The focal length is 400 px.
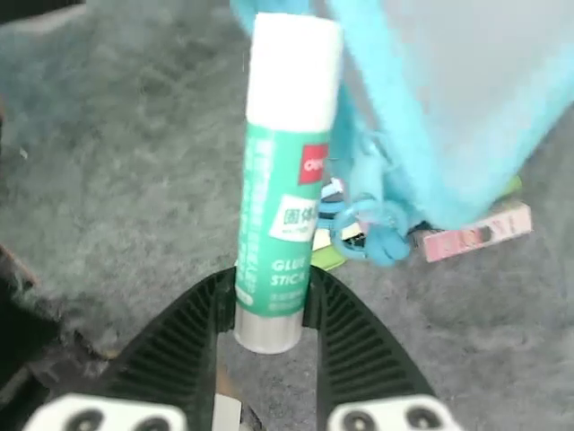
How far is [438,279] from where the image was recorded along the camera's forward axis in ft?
0.803

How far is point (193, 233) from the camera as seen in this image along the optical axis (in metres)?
0.227

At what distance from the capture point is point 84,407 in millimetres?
71

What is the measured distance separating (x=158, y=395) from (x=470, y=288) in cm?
21.5

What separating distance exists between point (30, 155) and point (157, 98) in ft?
0.242

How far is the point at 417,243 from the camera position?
0.237m

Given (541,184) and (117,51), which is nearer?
(117,51)

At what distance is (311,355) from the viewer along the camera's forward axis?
0.825 feet

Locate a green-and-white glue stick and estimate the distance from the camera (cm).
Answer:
[285,198], 9.8 cm

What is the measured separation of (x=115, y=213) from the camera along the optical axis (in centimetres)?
22.1

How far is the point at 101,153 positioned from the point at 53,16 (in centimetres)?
6.7

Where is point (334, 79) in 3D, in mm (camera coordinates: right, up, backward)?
(9, 30, -90)

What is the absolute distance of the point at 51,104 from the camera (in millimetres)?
203

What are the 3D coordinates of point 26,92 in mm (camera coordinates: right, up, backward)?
(-133, 61, -200)

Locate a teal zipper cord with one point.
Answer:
(372, 225)

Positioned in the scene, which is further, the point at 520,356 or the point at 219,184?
the point at 520,356

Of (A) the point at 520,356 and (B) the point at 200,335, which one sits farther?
(A) the point at 520,356

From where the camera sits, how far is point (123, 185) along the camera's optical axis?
21.7cm

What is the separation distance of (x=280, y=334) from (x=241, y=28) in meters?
0.151
